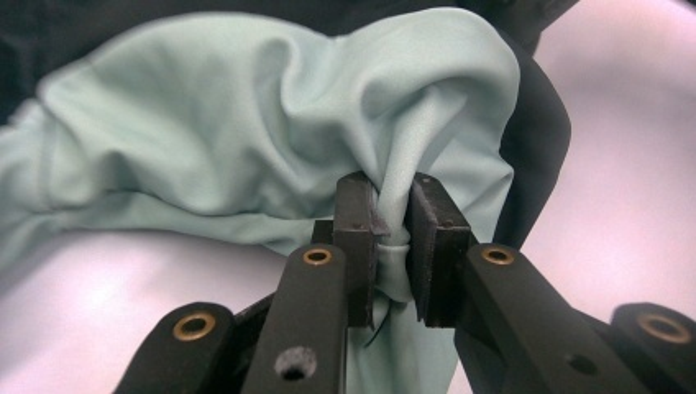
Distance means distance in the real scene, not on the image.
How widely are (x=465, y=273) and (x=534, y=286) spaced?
0.013m

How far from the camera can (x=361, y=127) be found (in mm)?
96

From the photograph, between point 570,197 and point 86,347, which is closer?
point 86,347

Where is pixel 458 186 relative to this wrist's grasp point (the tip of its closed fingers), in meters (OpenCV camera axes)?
(0.027, -0.006, 0.008)

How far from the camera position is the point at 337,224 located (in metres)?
0.080

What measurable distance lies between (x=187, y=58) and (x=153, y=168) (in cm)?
3.3

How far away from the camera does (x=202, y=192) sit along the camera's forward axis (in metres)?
0.108

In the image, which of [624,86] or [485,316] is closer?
[485,316]

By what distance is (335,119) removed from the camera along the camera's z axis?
0.096 metres

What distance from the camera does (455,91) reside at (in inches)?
3.97

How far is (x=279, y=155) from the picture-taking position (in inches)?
4.05

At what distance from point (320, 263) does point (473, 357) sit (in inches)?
1.44

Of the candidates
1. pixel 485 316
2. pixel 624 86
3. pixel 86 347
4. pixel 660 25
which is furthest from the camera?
pixel 660 25

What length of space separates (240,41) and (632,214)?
0.214 m

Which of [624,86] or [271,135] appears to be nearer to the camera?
[271,135]

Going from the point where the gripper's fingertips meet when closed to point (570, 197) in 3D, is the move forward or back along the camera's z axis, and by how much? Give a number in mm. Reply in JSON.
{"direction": "forward", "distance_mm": 77}

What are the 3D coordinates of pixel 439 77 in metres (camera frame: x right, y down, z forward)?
(0.024, -0.032, 0.095)

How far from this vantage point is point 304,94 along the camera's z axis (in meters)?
0.101

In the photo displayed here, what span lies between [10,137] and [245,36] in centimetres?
7.3

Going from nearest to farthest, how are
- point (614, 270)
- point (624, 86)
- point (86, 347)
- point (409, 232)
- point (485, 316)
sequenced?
point (485, 316)
point (409, 232)
point (86, 347)
point (614, 270)
point (624, 86)

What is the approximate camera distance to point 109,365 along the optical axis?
4.58 inches

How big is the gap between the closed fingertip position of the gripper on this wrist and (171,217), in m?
0.069

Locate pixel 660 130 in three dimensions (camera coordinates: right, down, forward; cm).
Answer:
(20.2, -4.3, 22.8)

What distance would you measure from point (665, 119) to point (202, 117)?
0.286m

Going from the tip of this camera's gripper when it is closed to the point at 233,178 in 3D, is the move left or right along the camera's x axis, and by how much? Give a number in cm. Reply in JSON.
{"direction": "left", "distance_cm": 4.4}

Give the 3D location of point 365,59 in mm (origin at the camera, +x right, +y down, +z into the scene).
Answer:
(5, -38, 99)

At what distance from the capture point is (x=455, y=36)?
0.321 ft
